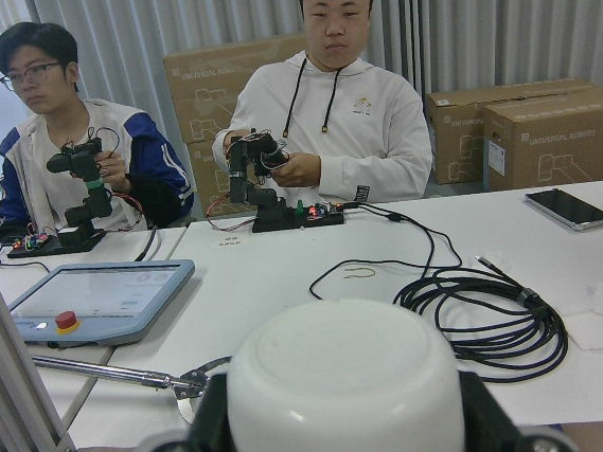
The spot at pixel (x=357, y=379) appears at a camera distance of 11 cm.
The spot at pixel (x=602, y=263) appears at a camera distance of 78 cm.
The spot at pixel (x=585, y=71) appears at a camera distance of 307 cm.
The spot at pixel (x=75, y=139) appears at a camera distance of 138 cm.
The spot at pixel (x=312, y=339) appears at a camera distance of 13 cm.
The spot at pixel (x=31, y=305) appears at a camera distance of 86 cm.
